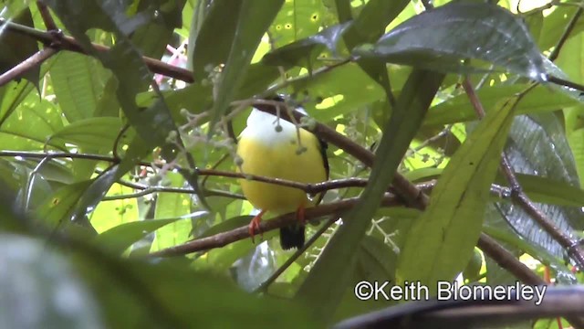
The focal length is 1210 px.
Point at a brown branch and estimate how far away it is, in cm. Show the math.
Location: (408, 192)
Endpoints: (257, 104), (531, 277)
Size in pixels = √((531 - 257)² + (277 - 104)²) = 324 px
True size ≈ 20.4 cm
Distance = focal length × true size / size in pixels = 1210 × 20.4 / 324 = 76.2 cm
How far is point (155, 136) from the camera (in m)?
0.624
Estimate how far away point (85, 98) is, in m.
0.874
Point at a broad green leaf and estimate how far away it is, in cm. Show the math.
Location: (370, 196)
Endpoints: (314, 312), (429, 72)
Size in pixels = √((429 - 314)² + (312 - 72)²) = 266 px
True size ≈ 13.2 cm
Distance = focal length × true size / size in pixels = 1210 × 13.2 / 266 = 60.0 cm
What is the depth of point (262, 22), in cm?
57.1
